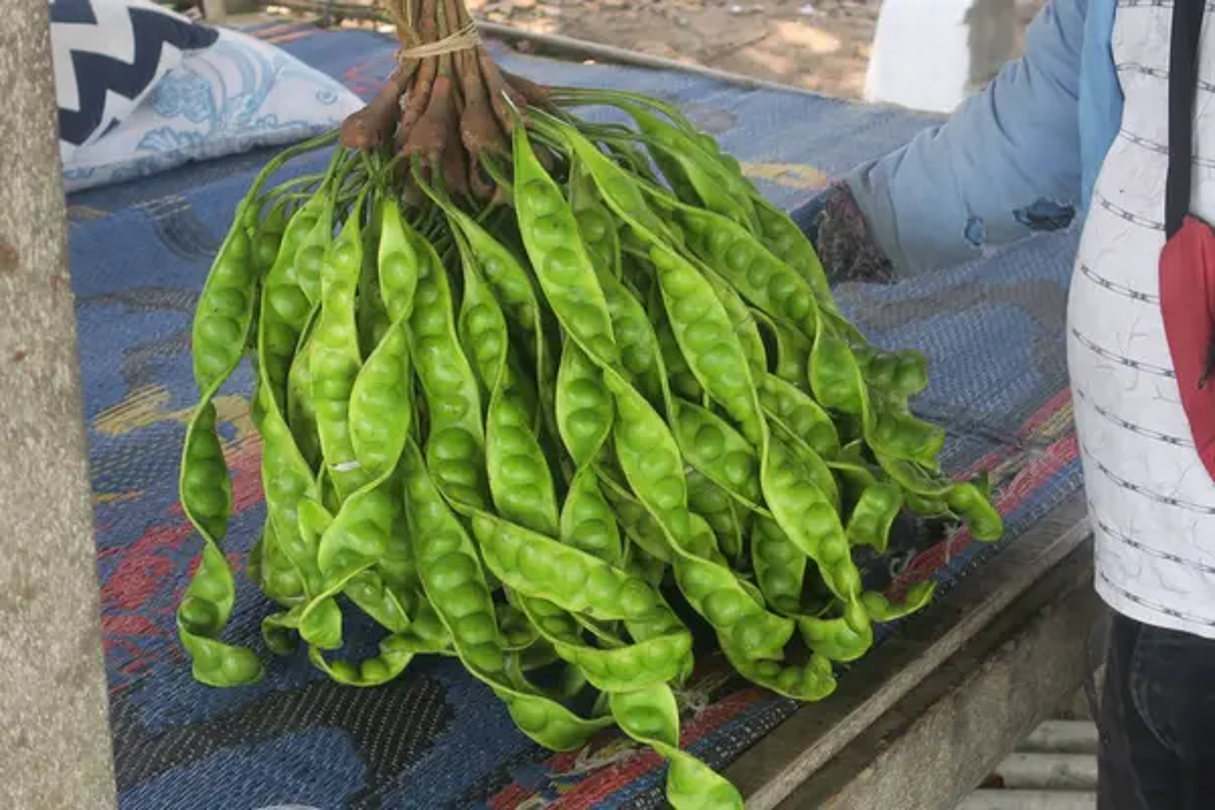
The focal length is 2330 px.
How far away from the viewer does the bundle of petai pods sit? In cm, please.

Depth: 137 cm.

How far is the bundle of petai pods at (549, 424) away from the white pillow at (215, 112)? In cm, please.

~141 cm

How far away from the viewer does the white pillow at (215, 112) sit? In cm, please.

It's 267 cm away.

